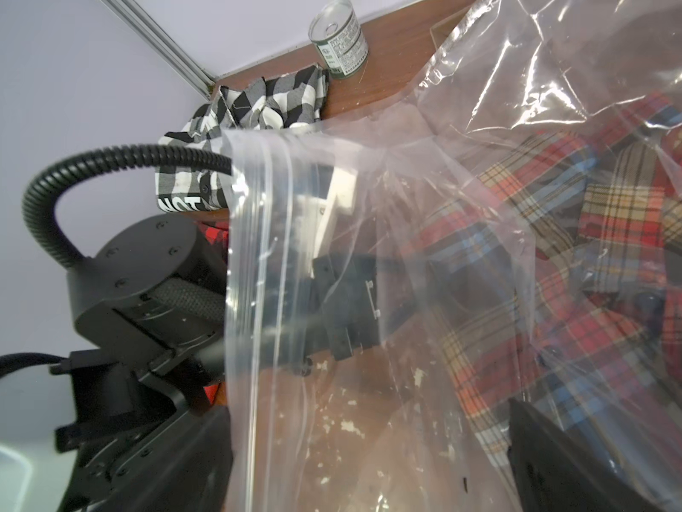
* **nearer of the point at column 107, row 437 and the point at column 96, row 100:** The point at column 107, row 437.
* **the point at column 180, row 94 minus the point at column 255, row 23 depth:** 11.9 centimeters.
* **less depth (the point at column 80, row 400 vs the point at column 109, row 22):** The point at column 80, row 400.
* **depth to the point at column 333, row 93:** 53.2 centimeters.
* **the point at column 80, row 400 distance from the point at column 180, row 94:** 74.6 centimeters.
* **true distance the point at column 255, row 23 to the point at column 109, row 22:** 29.4 centimeters.
